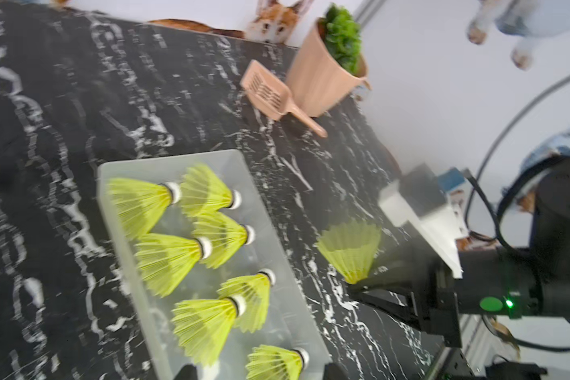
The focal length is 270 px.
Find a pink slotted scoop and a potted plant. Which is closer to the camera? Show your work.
Pink slotted scoop: at (269, 95), depth ~ 53.3 cm
Potted plant: at (328, 70), depth ~ 47.4 cm
Compare the depths: 47.4 < 53.3
Closer: potted plant
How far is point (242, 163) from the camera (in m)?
0.357
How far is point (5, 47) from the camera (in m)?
0.310
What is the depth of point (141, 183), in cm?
28.5
